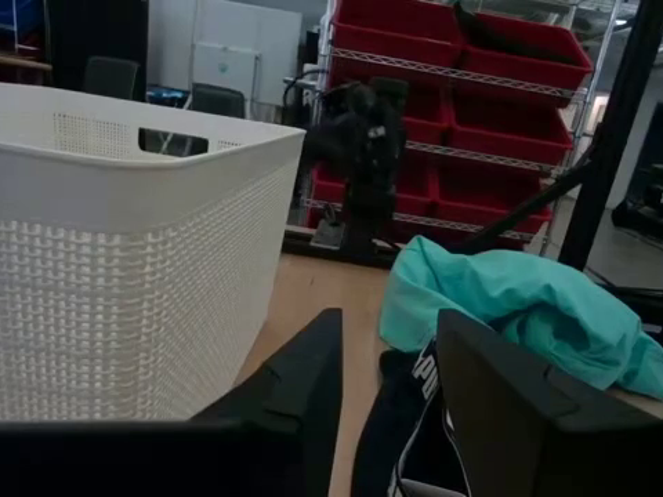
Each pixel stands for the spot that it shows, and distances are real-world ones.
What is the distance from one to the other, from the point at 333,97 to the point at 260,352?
0.378 meters

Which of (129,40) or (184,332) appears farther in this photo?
(129,40)

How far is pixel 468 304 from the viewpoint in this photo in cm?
47.1

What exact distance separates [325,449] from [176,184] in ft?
0.394

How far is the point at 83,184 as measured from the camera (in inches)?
5.86

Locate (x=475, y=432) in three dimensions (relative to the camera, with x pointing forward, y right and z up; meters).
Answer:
(0.083, 0.027, -0.035)

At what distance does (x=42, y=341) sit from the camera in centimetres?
17.3

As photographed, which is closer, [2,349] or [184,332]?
[2,349]

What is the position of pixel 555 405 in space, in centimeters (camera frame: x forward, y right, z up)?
(6.0, 3.1, -2.2)

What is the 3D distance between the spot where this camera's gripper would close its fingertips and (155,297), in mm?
110

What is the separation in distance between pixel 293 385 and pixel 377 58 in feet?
7.457

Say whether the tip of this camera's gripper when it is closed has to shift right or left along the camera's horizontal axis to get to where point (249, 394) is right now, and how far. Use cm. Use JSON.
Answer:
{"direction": "left", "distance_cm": 2.8}

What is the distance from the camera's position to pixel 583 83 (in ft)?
6.784

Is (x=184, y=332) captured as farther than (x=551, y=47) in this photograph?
No

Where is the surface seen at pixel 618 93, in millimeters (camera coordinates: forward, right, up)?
(681, 454, 246)

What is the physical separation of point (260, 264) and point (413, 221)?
1.872 metres

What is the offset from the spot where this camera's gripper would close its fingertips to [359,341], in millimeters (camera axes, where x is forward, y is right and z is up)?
(398, 17, -86)

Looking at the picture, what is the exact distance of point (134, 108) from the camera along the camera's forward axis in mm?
504

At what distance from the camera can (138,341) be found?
7.11 inches

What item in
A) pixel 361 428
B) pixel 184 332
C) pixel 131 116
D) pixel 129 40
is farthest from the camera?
pixel 129 40

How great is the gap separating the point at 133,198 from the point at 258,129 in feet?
1.179

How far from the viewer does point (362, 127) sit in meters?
0.571

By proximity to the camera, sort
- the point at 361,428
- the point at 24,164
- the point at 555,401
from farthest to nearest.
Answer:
the point at 361,428 → the point at 24,164 → the point at 555,401

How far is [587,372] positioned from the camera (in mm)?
399

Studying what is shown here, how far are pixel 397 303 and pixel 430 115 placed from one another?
1937 mm

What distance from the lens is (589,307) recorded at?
1.296 ft

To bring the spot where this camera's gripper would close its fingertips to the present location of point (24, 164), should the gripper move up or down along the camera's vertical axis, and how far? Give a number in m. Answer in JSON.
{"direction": "up", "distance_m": 0.047}
